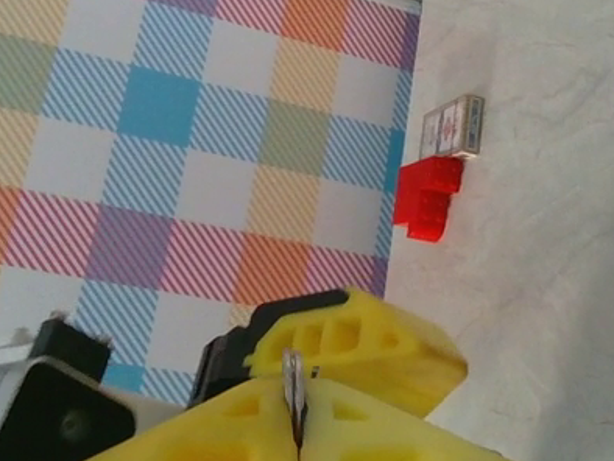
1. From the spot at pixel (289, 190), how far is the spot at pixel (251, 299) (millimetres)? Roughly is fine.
Just about 144 mm.
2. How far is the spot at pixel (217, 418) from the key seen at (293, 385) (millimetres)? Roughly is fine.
They're about 12 mm apart.
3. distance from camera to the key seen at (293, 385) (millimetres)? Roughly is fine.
The key seen at (293, 385) sits about 87 mm away.
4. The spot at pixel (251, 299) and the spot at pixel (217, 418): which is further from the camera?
My answer is the spot at pixel (251, 299).
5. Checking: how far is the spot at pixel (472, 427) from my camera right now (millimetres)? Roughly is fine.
That's 518 mm.
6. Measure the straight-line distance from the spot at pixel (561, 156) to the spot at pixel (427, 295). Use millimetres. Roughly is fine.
That's roughly 212 mm.
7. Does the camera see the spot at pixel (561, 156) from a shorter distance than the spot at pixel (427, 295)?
yep
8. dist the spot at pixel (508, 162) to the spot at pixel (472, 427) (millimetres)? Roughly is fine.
I get 223 mm.
